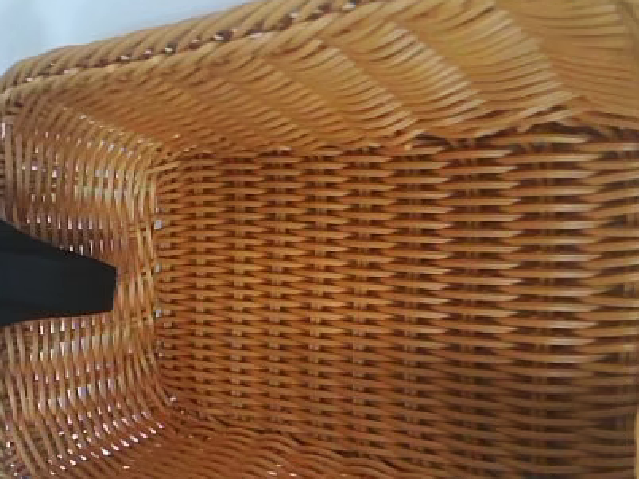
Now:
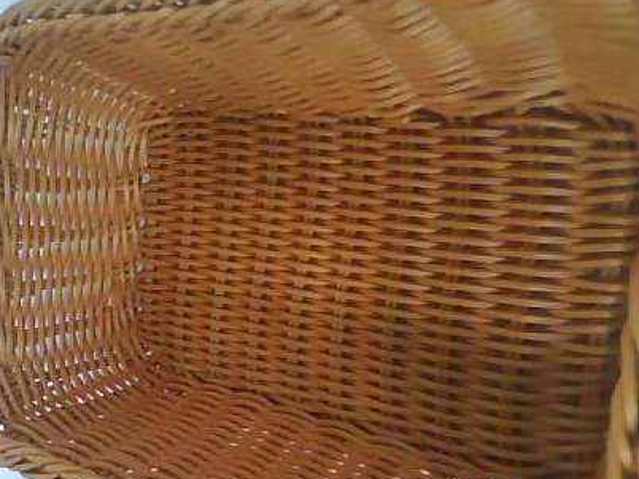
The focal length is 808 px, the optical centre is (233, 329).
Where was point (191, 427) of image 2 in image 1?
[216, 473]
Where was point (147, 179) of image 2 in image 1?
[158, 224]
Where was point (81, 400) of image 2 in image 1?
[106, 451]
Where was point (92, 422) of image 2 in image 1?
[117, 473]
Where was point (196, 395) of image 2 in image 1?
[220, 439]
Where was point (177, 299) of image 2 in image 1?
[196, 343]
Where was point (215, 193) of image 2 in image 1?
[226, 234]
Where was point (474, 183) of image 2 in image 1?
[484, 205]
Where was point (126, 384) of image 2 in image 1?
[151, 432]
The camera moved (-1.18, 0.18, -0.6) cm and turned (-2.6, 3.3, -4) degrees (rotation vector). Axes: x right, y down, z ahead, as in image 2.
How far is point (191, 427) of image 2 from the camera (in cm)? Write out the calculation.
In image 1: (216, 473)
Lens distortion: small
Corrected for the turn = (216, 473) rotated by (2.6, -3.3, 4) degrees = (161, 433)
Disparity in x = 161 − 191 = -30 px
Pixels from centre = 161 − 233 = -72 px
Depth = (focal length × move right − pixels from centre × move ahead) / disparity = (808 × (-1.18) − (-72) × (-0.6)) / (-30) = (-953.44 − 43.2) / (-30) = -996.64 / (-30) = 33.2 cm
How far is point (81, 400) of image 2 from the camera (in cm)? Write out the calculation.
In image 1: (106, 451)
Lens distortion: small
Corrected for the turn = (106, 451) rotated by (2.6, -3.3, 4) degrees = (52, 404)
Disparity in x = 52 − 81 = -29 px
Pixels from centre = 52 − 233 = -181 px
Depth = (focal length × move right − pixels from centre × move ahead) / disparity = (808 × (-1.18) − (-181) × (-0.6)) / (-29) = (-953.44 − 108.6) / (-29) = -1062.04 / (-29) = 36.6 cm
